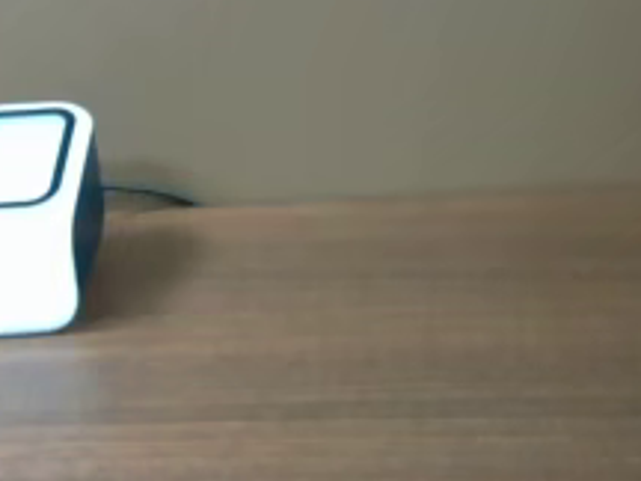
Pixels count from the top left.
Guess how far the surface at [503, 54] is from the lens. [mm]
602 millimetres.
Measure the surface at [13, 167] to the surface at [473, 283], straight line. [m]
0.258 metres.
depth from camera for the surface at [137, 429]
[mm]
433 millimetres.
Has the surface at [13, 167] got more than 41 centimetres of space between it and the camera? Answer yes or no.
Yes.
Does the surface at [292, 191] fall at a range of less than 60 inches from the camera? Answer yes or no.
Yes.
